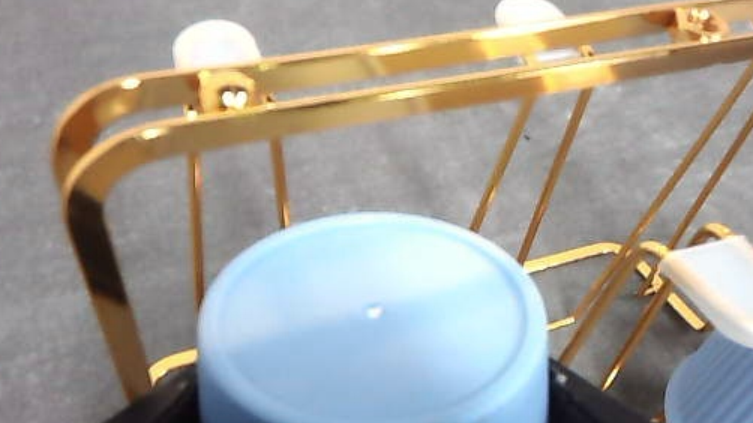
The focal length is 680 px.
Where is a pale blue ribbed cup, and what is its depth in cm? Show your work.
Pixel: (372, 344)
Edges: (201, 410), (546, 410)
Apparent size = 546 − 201 = 345 px
Actual size ≈ 5.0 cm
Distance from the camera = focal length × actual size ÷ apparent size = 680 × 5.0 ÷ 345 = 9.9 cm
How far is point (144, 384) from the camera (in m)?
0.15
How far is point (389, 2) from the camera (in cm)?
46.7
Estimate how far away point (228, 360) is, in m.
0.09
